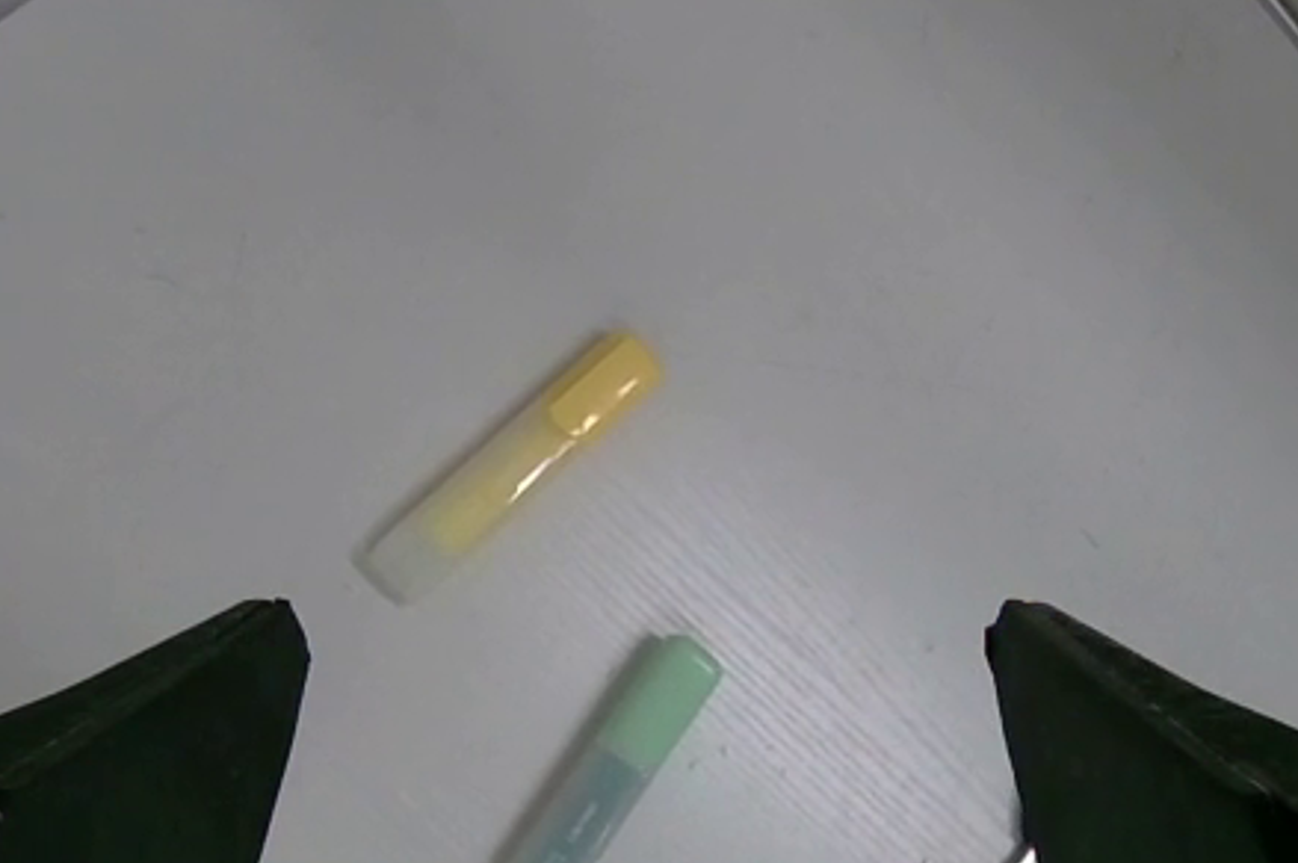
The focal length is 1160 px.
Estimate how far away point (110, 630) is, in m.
0.339
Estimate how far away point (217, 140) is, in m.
0.368
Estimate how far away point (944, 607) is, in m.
0.439
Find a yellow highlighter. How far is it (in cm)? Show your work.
Position in the image: (613, 370)
Opposite edges: (377, 587), (645, 346)
Apparent span = √((645 − 377)² + (587 − 346)²) = 360 px
Real span ≈ 12.0 cm
Depth = focal length × real span ÷ apparent span = 1160 × 12.0 ÷ 360 = 38.7 cm
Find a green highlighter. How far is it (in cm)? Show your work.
Position in the image: (666, 687)
Opposite edges: (556, 778), (620, 820)
Apparent span = √((620 − 556)² + (820 − 778)²) = 77 px
Real span ≈ 2.5 cm
Depth = focal length × real span ÷ apparent span = 1160 × 2.5 ÷ 77 = 37.7 cm
